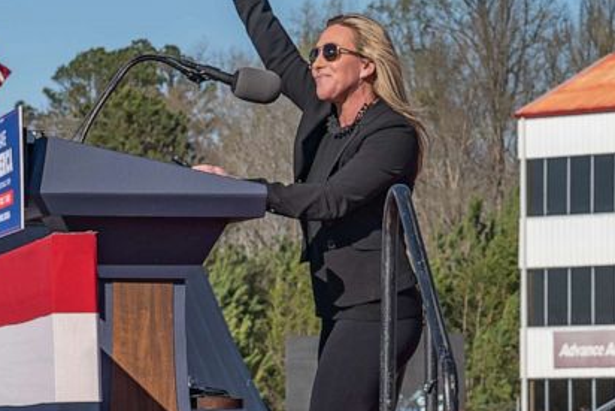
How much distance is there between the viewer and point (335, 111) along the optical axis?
7.14m

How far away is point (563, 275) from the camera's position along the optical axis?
67.1m

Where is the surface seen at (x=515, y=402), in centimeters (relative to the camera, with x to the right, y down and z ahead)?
(656, 621, 6930)

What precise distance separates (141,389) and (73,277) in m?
0.86

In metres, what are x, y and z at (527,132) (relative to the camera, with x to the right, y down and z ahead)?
(6.74, -2.24, 67.37)

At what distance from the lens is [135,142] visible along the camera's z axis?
255 ft

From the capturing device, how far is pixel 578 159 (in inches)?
2634

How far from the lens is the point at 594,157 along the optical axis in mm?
66493

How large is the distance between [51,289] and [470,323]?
65666mm

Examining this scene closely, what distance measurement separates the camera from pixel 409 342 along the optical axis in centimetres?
670

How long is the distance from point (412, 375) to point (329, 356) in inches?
702

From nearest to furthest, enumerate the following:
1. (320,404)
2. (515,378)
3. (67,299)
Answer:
(67,299) → (320,404) → (515,378)

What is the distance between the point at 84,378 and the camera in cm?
582

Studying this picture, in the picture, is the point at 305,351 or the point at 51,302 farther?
the point at 305,351

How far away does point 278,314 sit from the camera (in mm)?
67894

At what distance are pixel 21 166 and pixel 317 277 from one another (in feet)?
4.02

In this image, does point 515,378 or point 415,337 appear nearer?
point 415,337

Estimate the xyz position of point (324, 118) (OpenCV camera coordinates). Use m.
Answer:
(0.06, -0.28, 7.18)

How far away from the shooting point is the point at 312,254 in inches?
274

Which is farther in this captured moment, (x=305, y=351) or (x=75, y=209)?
(x=305, y=351)

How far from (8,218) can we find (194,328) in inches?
703

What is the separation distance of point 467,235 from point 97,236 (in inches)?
2555

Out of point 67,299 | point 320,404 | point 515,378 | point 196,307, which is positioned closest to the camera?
point 67,299
